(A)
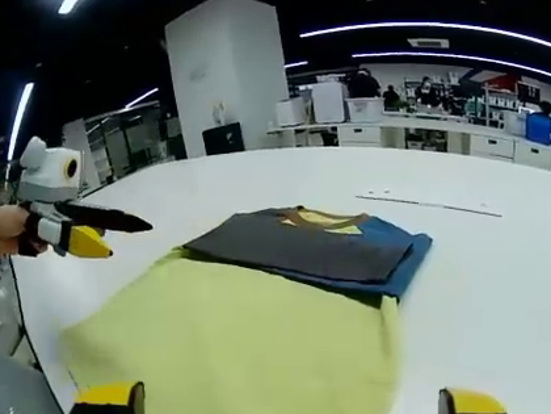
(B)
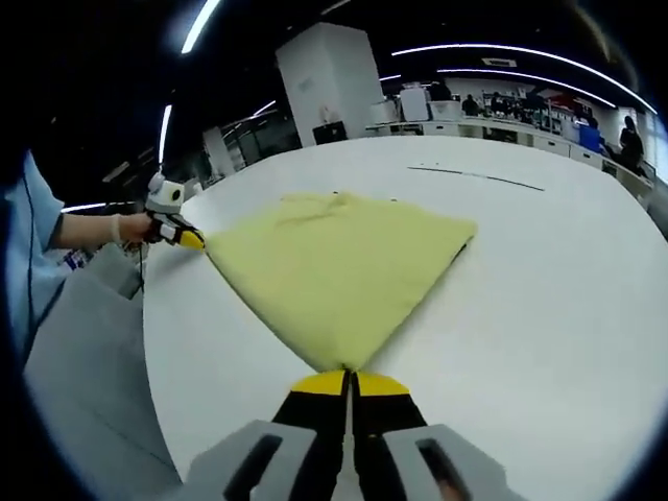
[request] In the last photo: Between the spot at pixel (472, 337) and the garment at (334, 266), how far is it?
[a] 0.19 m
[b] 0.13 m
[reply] b
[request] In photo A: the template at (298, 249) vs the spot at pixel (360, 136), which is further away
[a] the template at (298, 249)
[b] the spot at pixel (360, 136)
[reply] b
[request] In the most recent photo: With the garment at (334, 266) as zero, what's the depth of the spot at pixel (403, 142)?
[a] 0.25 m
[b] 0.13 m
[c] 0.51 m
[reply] c
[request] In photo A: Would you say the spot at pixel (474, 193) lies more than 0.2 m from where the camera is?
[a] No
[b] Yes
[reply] b
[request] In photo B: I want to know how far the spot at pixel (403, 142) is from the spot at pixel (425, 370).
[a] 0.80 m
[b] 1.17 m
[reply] a
